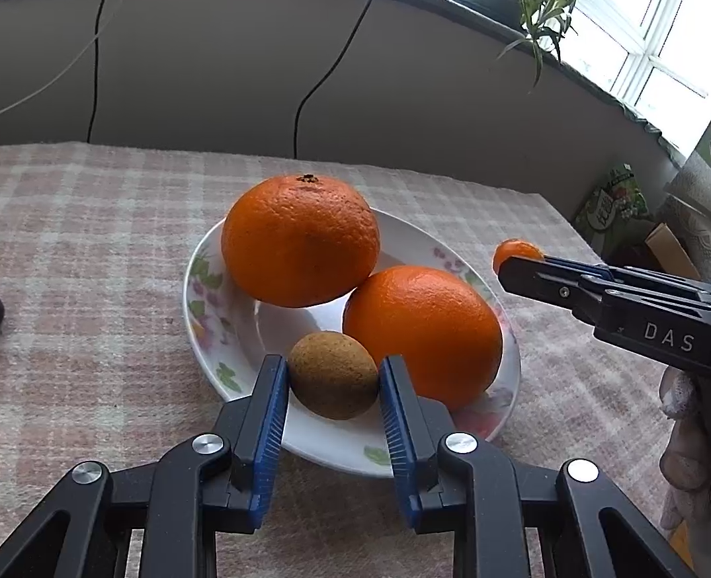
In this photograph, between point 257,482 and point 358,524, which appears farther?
point 358,524

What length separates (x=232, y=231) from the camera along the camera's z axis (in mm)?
172

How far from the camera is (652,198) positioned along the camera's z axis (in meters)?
0.92

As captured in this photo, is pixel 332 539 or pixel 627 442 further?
pixel 627 442

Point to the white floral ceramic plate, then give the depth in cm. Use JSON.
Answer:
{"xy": [209, 312], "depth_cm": 17.1}

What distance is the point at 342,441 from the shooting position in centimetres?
15.3

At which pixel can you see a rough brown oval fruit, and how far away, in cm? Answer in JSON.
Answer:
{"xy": [333, 375], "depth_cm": 11.3}

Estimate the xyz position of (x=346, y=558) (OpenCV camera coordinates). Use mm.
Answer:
(-2, 107, 136)

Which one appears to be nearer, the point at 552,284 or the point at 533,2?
the point at 552,284

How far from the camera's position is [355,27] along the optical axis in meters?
0.38

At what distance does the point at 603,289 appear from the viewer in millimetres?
145

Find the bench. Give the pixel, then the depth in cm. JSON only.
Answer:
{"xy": [78, 219], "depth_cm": 21.0}

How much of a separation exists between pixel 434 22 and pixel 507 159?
11.20 inches

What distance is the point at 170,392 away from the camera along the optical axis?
165 millimetres

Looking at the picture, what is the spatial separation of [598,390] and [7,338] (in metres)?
0.37

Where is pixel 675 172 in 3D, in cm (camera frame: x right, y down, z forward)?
(94.1, -31.5, 87.7)

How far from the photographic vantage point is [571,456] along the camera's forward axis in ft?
0.68

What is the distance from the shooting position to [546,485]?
7.0 centimetres

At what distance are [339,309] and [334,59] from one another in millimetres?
322

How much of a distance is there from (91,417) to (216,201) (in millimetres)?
178
